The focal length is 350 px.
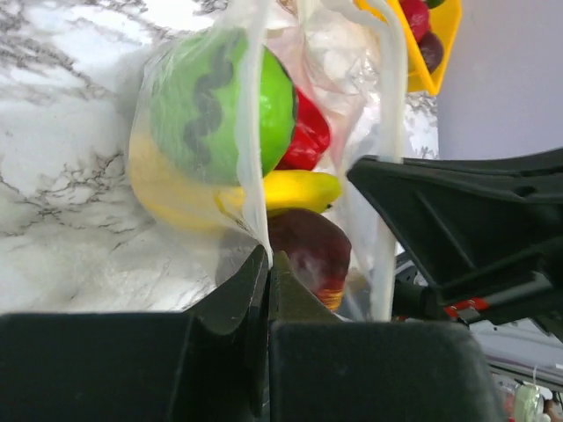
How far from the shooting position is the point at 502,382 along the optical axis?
3.000 feet

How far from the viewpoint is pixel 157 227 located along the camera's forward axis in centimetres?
32.4

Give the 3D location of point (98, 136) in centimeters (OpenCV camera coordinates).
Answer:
(-15.4, -6.5, 28.5)

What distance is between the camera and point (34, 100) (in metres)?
0.25

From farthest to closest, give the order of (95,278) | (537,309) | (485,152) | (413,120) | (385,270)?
(485,152), (413,120), (95,278), (385,270), (537,309)

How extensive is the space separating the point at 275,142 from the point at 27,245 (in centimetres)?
20.8

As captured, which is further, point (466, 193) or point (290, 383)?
point (466, 193)

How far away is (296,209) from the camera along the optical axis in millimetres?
206

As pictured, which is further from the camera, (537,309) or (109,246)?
(109,246)

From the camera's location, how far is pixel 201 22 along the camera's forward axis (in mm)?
348

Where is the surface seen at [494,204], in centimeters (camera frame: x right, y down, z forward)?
(9.8, -0.5, 15.8)

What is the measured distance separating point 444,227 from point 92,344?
6.78 inches

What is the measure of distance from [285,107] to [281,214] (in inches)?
2.39

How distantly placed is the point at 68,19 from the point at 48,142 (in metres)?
0.10

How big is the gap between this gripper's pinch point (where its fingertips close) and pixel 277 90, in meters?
0.09

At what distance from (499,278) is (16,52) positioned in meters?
0.34

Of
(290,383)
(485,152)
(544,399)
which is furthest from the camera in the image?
(544,399)

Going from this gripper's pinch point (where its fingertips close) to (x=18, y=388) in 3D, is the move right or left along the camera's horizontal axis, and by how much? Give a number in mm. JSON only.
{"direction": "left", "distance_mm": 17}

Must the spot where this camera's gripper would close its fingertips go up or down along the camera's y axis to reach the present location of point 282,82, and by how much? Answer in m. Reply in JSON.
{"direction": "up", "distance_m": 0.087}

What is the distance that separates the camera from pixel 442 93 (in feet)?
2.61

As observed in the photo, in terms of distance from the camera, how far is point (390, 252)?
200 mm

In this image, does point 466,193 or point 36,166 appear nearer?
point 466,193

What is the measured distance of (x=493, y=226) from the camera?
0.16 m

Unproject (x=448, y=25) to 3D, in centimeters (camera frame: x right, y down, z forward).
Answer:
(33.6, -38.8, 69.7)

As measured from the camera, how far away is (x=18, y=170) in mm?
247

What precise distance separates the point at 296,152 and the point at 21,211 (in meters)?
0.20

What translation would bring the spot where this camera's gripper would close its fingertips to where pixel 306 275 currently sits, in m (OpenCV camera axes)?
(0.018, 0.013, 0.034)
